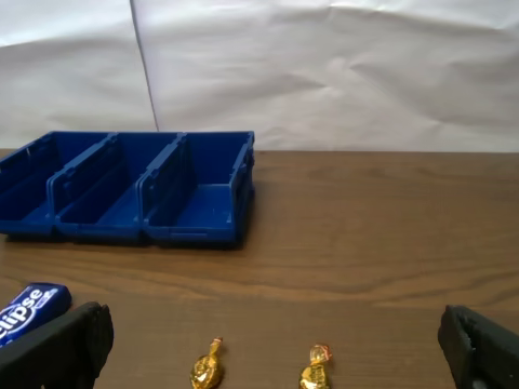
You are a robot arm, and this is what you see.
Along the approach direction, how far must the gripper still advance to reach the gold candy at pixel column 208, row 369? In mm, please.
93 mm

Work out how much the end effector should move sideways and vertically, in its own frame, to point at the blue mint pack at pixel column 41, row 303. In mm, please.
203 mm left and 144 mm down

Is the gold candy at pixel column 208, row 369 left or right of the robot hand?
left

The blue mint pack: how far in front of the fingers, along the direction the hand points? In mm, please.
141 mm

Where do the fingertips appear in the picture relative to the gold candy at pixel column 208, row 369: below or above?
above

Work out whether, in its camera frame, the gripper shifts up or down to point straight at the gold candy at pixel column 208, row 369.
down

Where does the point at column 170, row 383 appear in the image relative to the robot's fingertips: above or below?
below

